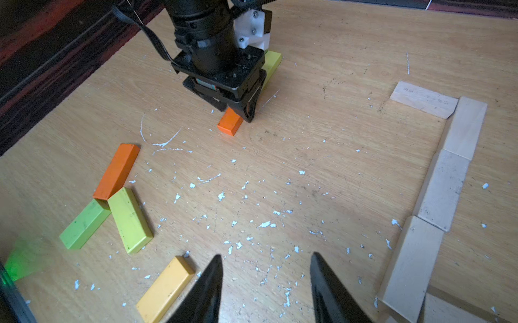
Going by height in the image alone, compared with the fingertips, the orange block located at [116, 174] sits higher.
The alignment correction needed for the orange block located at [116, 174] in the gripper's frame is 22.9 cm to the left and 5.7 cm down.
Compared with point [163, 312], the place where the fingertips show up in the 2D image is higher.
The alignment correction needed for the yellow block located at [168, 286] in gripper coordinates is 10.7 cm to the left and 12.3 cm down.
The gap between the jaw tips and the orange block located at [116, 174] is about 29.6 cm.
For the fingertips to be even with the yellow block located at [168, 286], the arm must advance 6.0 cm.
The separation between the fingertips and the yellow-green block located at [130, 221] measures 23.5 cm.
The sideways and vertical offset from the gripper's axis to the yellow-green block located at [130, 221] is 18.0 cm to the left and 9.1 cm down.
